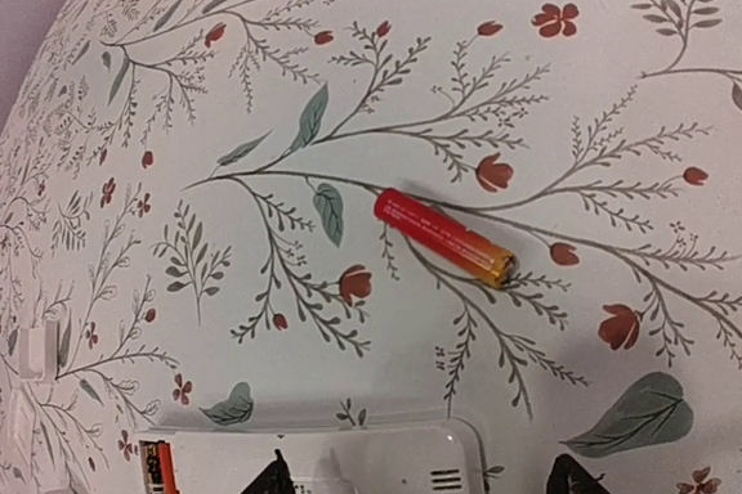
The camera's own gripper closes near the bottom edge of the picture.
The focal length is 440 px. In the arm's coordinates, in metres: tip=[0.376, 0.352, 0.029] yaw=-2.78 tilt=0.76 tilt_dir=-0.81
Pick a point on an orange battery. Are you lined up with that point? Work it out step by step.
Orange battery: pixel (445, 236)
Going straight down, the gripper lands at: (424, 478)
Gap right in the picture: about 0.005 m
Gap up in the picture: about 0.061 m
Picture right, in the arm's axes = (cos(yaw), sin(yaw)) = (cos(-2.78), sin(-2.78)) = (-0.935, -0.354)
Picture up, in the arm's axes = (-sin(yaw), cos(yaw)) = (0.354, -0.935)
Move = gap right * picture right + gap up * picture up = 0.005 * (-0.935, -0.354) + 0.061 * (0.354, -0.935) = (0.017, -0.059) m
New position = tip + move = (0.376, 0.352) + (0.017, -0.059) = (0.393, 0.293) m
Distance to move = sqrt(0.017^2 + (-0.059)^2) = 0.061 m
Lined up (within 0.02 m)? 0.061 >= 0.02, so no
